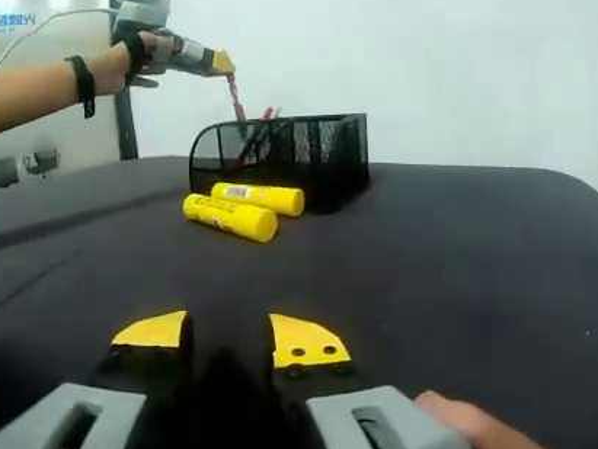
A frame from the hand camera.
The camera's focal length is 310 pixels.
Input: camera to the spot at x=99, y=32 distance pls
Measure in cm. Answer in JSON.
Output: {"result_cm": 74.4}
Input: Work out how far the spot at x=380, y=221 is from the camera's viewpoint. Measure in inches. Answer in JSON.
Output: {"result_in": 11.7}
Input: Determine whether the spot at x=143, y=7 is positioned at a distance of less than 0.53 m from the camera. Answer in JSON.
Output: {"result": true}
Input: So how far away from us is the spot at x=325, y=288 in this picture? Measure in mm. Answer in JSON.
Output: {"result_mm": 195}
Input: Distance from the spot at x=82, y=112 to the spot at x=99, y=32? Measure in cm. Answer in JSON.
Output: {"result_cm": 30.7}
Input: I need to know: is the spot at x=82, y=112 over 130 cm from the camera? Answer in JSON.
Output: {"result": false}
